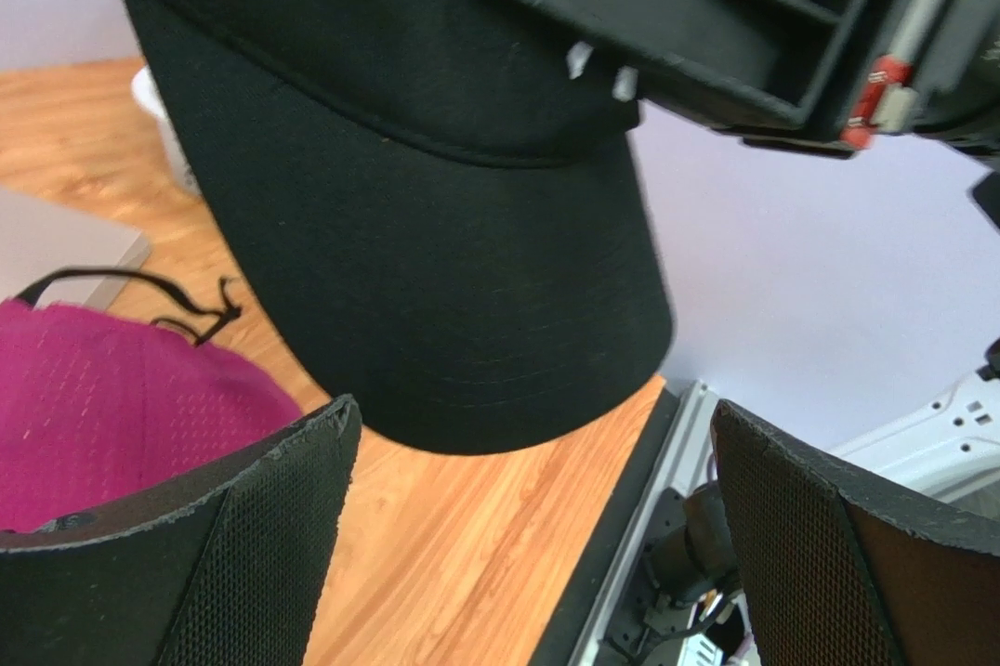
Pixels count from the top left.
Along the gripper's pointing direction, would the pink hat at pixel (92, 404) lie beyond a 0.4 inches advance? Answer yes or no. Yes
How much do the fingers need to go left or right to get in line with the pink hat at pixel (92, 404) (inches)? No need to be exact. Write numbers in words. Six inches left
